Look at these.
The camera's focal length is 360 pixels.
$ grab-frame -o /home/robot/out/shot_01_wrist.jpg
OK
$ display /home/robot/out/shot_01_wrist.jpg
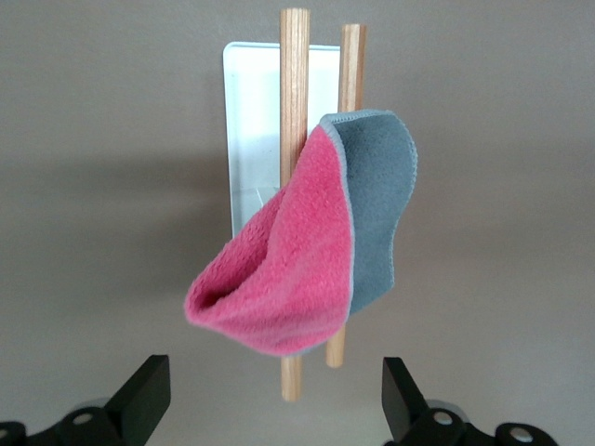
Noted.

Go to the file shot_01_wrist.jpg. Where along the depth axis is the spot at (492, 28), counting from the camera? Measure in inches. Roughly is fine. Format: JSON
{"result_in": 13}

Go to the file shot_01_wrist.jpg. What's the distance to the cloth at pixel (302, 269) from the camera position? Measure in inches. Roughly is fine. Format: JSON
{"result_in": 7}

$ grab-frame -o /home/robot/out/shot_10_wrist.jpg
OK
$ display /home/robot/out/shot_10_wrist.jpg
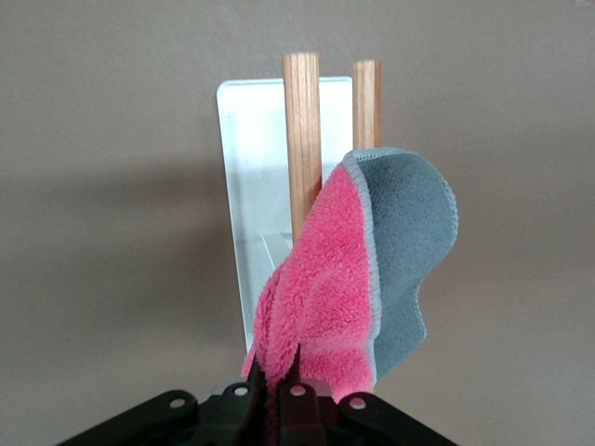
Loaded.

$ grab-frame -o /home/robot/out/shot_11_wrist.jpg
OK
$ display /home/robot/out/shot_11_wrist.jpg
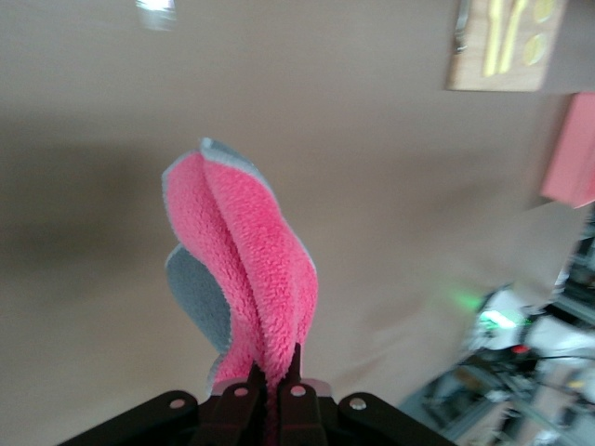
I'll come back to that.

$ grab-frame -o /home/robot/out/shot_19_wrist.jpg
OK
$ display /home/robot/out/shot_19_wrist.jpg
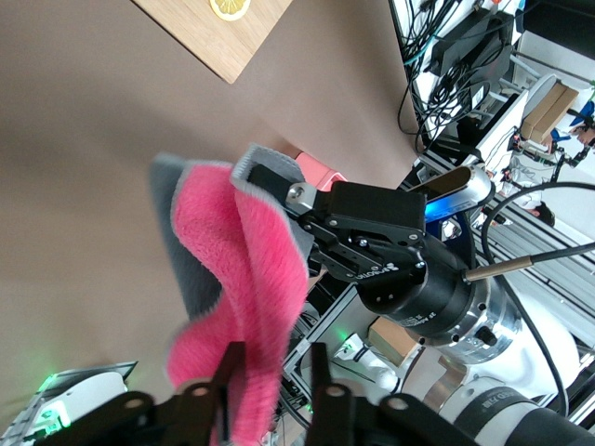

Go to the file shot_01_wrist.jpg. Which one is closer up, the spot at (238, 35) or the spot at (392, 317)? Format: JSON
{"result": "spot at (238, 35)"}

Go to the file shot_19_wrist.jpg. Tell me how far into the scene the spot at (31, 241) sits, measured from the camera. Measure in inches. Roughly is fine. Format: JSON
{"result_in": 19}

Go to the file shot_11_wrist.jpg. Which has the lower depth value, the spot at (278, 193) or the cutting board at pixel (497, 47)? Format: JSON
{"result": "spot at (278, 193)"}

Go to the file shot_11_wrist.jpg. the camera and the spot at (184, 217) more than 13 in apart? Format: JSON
{"result": false}

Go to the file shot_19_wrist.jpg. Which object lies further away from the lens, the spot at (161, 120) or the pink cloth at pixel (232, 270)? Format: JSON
{"result": "spot at (161, 120)"}

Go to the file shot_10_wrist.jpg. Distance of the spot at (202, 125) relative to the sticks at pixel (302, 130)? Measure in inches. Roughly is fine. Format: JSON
{"result_in": 5}

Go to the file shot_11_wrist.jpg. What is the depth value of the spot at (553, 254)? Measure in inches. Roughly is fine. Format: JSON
{"result_in": 56}

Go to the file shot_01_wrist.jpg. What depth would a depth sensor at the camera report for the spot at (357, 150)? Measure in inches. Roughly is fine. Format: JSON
{"result_in": 8}

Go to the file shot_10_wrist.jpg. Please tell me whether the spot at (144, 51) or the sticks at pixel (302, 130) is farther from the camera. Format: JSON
{"result": "spot at (144, 51)"}

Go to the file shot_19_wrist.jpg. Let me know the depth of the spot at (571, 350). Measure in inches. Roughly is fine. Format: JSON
{"result_in": 12}

